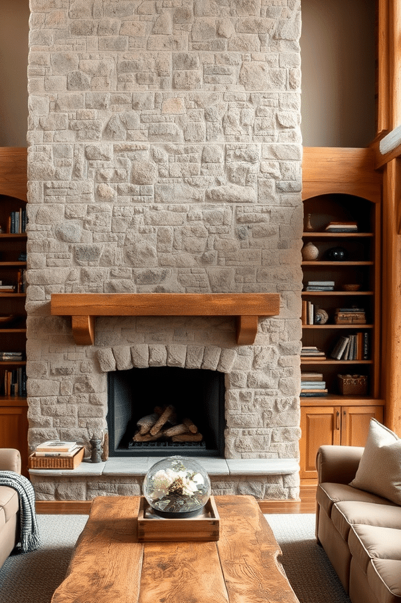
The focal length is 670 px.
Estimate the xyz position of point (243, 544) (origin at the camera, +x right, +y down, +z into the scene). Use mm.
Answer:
(200, 1115, 3020)

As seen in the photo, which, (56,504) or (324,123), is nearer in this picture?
(56,504)

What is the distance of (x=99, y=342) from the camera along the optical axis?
5366mm

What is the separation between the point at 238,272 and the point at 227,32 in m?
1.88

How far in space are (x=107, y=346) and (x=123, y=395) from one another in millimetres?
560

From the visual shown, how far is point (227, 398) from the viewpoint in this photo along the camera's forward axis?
5.39m

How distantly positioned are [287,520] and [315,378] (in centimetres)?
158

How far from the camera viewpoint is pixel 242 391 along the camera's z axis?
540cm

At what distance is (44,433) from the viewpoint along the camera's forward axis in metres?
5.35

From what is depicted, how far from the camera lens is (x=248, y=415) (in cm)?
539

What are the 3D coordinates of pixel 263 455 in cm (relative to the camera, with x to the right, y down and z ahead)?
(51, 124, 537)

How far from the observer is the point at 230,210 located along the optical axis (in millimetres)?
5429

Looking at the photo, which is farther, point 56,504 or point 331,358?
point 331,358

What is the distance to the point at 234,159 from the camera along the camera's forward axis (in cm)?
544

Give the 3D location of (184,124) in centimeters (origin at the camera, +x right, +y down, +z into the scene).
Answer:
(-13, -139, 543)

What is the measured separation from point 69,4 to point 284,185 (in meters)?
2.20

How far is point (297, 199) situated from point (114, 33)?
1.95 metres

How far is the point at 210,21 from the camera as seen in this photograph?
18.0 feet

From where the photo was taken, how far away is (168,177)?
17.8ft

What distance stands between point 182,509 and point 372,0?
522 centimetres
